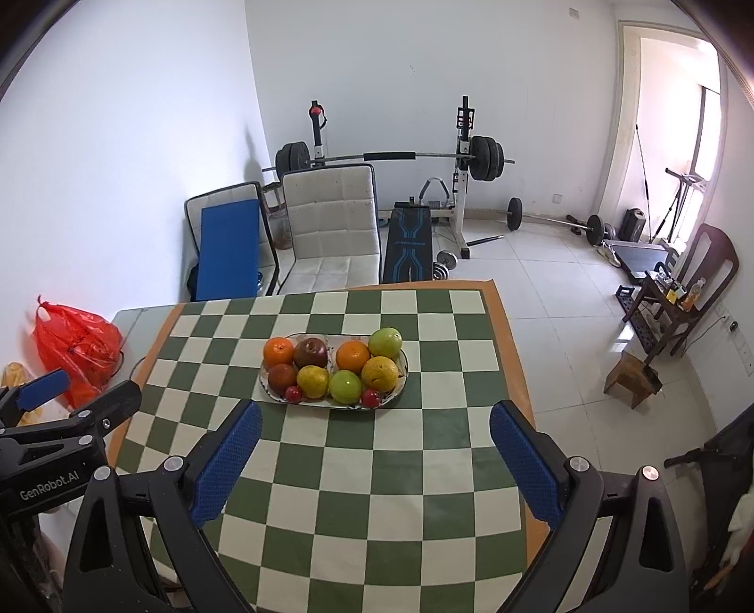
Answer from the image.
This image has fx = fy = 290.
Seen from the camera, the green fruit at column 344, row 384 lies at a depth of 46.2 centimetres.
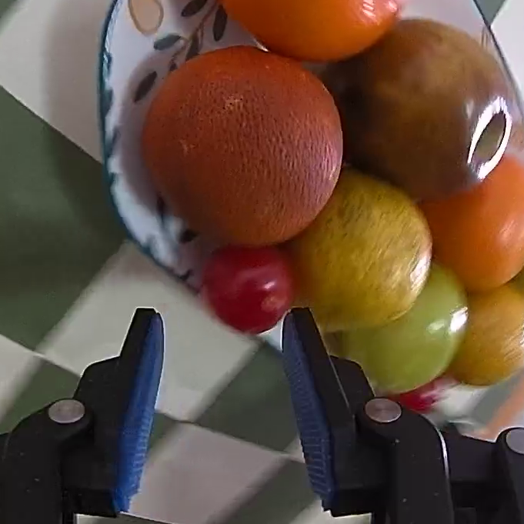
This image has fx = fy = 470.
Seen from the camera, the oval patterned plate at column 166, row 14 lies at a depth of 14.5 centimetres.
